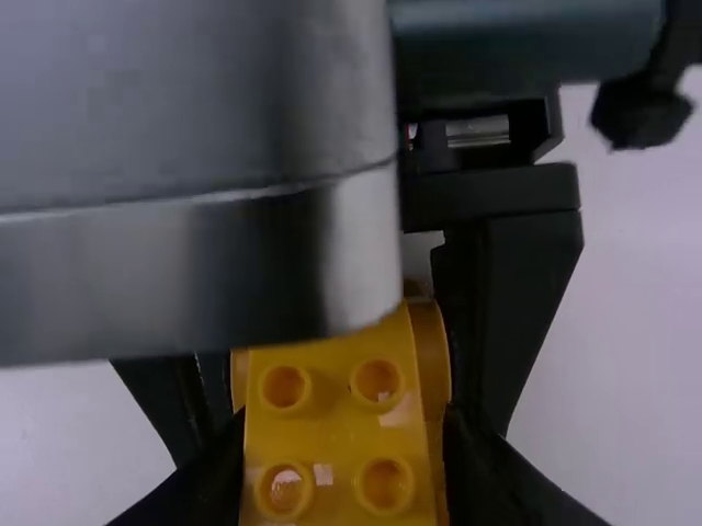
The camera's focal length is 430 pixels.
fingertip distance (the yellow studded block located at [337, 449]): 2 cm
